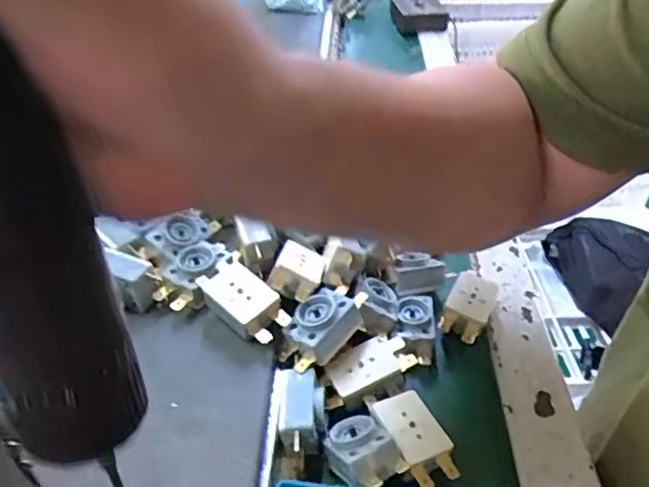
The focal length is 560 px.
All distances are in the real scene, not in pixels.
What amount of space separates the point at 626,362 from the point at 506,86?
0.666 ft

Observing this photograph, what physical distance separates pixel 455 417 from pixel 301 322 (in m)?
0.101

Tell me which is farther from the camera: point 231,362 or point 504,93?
point 231,362

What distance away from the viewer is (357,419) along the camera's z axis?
29.2 cm

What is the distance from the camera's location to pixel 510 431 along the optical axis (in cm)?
30.8

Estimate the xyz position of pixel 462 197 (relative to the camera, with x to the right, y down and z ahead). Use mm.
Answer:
(59, -20, 242)

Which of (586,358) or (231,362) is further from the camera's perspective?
(586,358)

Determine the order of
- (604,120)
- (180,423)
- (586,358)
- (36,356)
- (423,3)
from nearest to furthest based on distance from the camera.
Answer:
(36,356)
(604,120)
(180,423)
(586,358)
(423,3)

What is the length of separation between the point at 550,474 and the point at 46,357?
0.253 metres

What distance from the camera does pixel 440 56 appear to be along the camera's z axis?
78.0 cm

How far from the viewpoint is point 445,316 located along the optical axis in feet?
1.146

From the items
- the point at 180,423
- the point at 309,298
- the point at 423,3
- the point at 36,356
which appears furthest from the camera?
the point at 423,3

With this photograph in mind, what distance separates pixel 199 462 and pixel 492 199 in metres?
0.182

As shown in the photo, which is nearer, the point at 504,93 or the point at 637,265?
the point at 504,93

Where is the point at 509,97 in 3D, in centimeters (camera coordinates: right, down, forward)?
(8.5, -6.7, 26.0)

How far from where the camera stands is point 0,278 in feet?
0.434

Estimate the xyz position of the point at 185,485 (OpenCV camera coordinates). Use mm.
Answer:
(-63, 109, 253)

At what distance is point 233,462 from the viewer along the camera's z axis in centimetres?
26.2

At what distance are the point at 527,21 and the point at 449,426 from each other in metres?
1.235

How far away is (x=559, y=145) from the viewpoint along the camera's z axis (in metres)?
0.264

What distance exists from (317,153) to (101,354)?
3.39 inches

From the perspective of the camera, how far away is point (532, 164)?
0.268 metres

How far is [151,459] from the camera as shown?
0.262m
